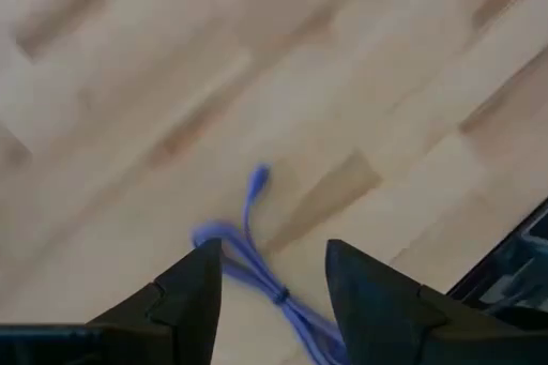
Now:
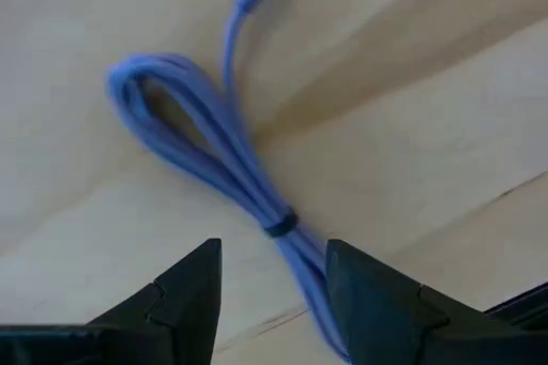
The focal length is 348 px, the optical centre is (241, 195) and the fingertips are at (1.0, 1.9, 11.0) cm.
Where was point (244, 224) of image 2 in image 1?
[261, 300]
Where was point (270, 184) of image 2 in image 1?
[271, 274]
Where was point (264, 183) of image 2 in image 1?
[269, 273]
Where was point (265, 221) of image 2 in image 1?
[273, 295]
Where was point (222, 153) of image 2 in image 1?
[245, 261]
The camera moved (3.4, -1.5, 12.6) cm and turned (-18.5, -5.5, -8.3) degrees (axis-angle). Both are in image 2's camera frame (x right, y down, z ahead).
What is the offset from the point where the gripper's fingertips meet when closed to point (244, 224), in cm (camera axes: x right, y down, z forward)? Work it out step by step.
Match in image 1: (261, 300)
Lens distortion: small
Without the rotation = (261, 300) rotated by (18.5, 5.5, 8.3) degrees = (286, 189)
Parallax in x = 286 - 244 = 42 px
Pixels from centre = 286 - 241 = 45 px
Depth = (focal length * move right - pixels from centre * move ahead) / parallax = (348 * 3.4 - 45 * 12.6) / 42 = (1183.2 - 567) / 42 = 616.2 / 42 = 14.7 cm
Right of the camera = (x - centre x) * depth / focal length = (244 - 241) * 14.7 / 348 = 0.1 cm
Down from the camera = (y - centre y) * depth / focal length = (224 - 195) * 14.7 / 348 = 1.2 cm
From the fingertips = (right, down, depth) - fingertips = (0.1, 1.2, 14.7) - (1.0, 1.9, 11.0) = (-0.9, -0.7, 3.7) cm
Between the fingers? no
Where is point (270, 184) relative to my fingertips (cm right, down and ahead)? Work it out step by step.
Match in image 1: (271, 274)
Lens distortion: small
Without the rotation = (271, 274) rotated by (18.5, 5.5, 8.3) degrees = (301, 167)
Parallax in x = 301 - 270 = 31 px
Pixels from centre = 301 - 241 = 60 px
Depth = (focal length * move right - pixels from centre * move ahead) / parallax = (348 * 3.4 - 60 * 12.6) / 31 = (1183.2 - 756) / 31 = 427.2 / 31 = 13.8 cm
Right of the camera = (x - centre x) * depth / focal length = (270 - 241) * 13.8 / 348 = 1.2 cm
Down from the camera = (y - centre y) * depth / focal length = (184 - 195) * 13.8 / 348 = -0.4 cm
From the fingertips = (right, down, depth) - fingertips = (1.2, -0.4, 13.8) - (1.0, 1.9, 11.0) = (0.2, -2.3, 2.8) cm
Between the fingers? no
